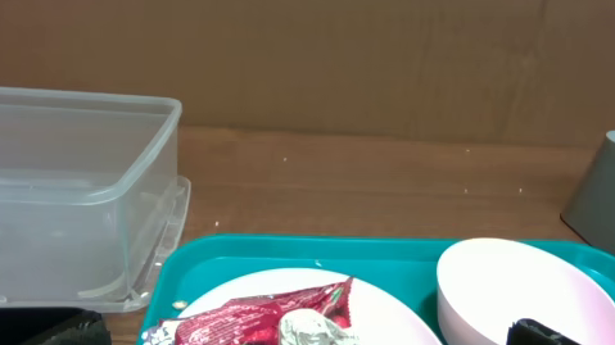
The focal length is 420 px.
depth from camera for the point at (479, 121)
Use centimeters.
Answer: 62.5 centimeters
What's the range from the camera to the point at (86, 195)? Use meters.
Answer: 0.244 meters
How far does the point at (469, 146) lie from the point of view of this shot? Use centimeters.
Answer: 61.8 centimeters
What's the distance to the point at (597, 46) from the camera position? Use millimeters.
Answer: 580 millimeters
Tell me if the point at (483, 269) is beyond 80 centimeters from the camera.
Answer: nope
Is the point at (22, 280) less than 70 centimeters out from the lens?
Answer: yep
